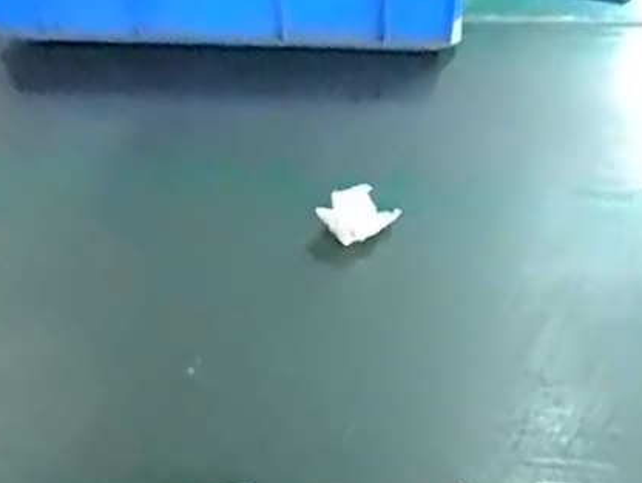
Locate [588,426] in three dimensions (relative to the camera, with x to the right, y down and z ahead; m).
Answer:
(0.521, 0.359, 1.828)

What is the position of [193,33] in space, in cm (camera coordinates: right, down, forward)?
(-15.4, -25.1, 107.7)

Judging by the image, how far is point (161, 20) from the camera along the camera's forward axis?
106.6 cm

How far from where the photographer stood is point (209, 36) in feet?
3.527

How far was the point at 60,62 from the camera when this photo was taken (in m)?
1.109

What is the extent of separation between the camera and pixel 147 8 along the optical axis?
3.472ft

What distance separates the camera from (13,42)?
1106 millimetres

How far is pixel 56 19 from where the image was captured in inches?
42.04

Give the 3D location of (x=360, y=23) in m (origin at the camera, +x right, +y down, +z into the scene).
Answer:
(0.044, -0.245, 1.013)

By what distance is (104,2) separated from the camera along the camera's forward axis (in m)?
1.053

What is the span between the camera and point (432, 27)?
1.031 metres

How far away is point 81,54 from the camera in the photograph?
43.52 inches
